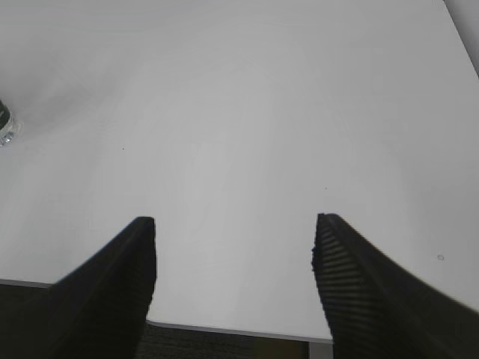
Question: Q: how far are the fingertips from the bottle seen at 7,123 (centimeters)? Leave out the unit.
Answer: 40.0

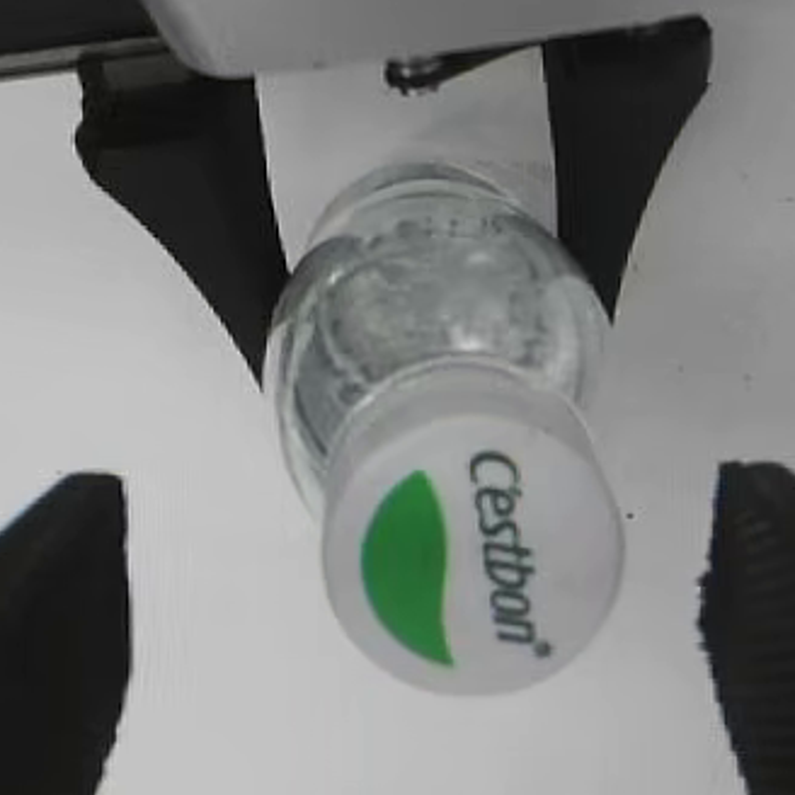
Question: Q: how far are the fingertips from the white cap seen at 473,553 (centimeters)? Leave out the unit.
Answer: 0.5

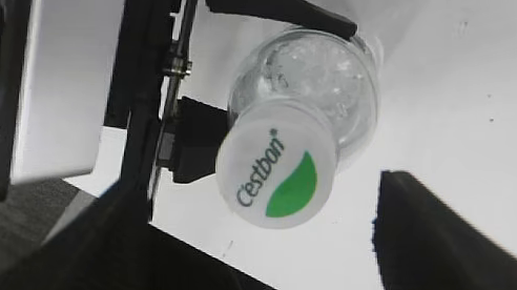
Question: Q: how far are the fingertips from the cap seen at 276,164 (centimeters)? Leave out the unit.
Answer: 1.7

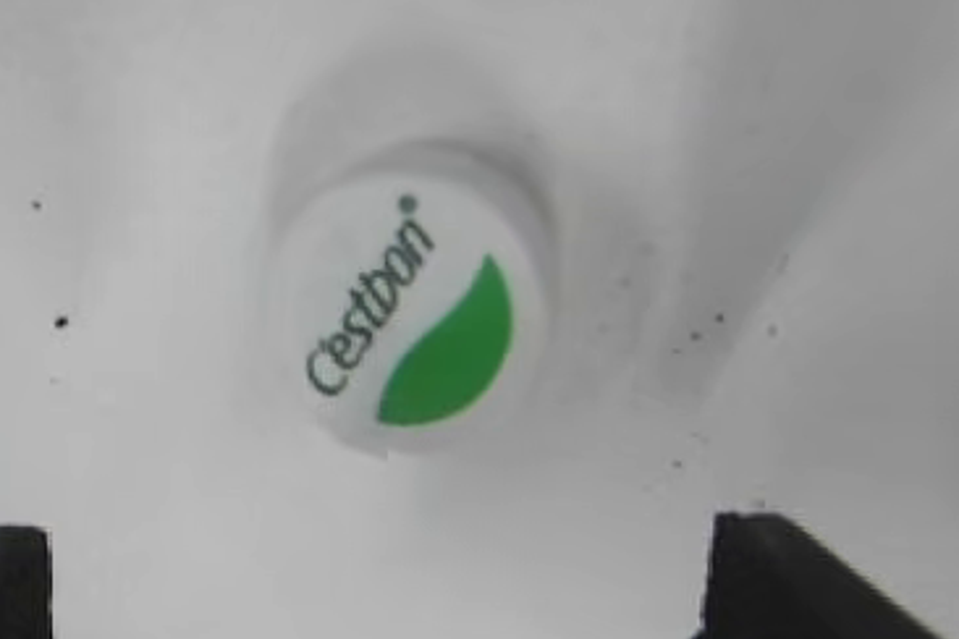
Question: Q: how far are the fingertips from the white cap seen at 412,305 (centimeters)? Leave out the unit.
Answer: 3.1

